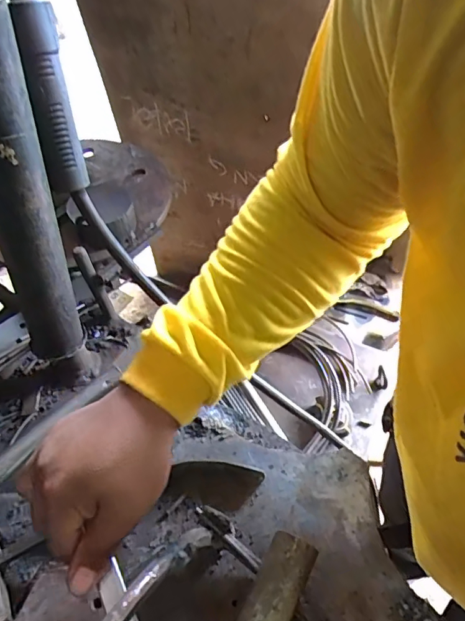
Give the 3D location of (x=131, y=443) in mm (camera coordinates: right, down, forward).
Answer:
(-63, 83, 296)

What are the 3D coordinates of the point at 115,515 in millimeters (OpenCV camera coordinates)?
(-73, 127, 291)

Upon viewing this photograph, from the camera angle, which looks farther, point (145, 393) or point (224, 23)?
point (224, 23)

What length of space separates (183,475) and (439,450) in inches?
8.20

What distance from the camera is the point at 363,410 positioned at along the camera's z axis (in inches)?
30.55

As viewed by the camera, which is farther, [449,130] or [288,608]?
[288,608]

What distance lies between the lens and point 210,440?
1.416ft

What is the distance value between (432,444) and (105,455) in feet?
0.710

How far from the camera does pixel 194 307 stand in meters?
0.341

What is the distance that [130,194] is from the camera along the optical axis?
0.580 m

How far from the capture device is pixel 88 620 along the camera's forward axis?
353 millimetres

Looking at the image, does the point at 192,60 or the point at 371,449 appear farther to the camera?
the point at 192,60

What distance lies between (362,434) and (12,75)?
656mm

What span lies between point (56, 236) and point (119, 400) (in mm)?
166

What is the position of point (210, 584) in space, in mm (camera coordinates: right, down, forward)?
(-17, 213, 364)

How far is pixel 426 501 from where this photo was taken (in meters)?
0.340

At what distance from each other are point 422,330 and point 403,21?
18.5 cm

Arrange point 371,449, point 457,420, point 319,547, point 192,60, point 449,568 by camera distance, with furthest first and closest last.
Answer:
point 192,60, point 371,449, point 319,547, point 449,568, point 457,420

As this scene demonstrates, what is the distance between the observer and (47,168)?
36.8 centimetres

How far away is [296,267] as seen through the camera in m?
0.347

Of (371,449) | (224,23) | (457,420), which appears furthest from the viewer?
(224,23)

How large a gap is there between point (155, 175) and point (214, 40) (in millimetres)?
442

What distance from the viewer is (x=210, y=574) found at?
0.367m
